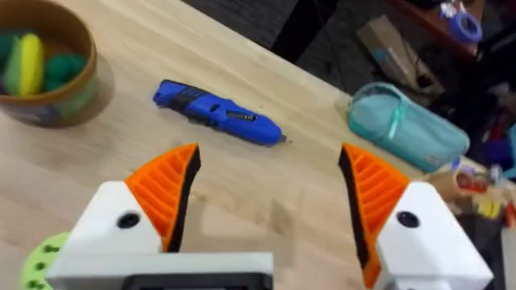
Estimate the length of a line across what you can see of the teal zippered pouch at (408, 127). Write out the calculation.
True size: about 11.1 cm
Edge pixels: (394, 153), (420, 106)
Apparent size = sqrt((420 - 394)^2 + (153 - 106)^2) = 54 px
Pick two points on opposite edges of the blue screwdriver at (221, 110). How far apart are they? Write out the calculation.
True size: about 5.2 cm
Edge pixels: (215, 128), (226, 99)
Apparent size = sqrt((226 - 215)^2 + (128 - 99)^2) = 31 px
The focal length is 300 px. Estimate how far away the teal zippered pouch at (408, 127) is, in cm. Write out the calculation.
Distance = focal length * true size / apparent size = 300 * 11.1 / 54 = 61.7 cm
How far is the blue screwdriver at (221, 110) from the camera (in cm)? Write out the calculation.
Distance = focal length * true size / apparent size = 300 * 5.2 / 31 = 50.3 cm
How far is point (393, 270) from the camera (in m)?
0.117
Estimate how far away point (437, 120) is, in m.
0.618
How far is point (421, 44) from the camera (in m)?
2.208
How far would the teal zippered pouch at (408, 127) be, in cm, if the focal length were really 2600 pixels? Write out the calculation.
Distance = focal length * true size / apparent size = 2600 * 11.1 / 54 = 534.4 cm
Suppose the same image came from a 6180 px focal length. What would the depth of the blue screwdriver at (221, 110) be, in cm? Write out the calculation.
Distance = focal length * true size / apparent size = 6180 * 5.2 / 31 = 1036.6 cm
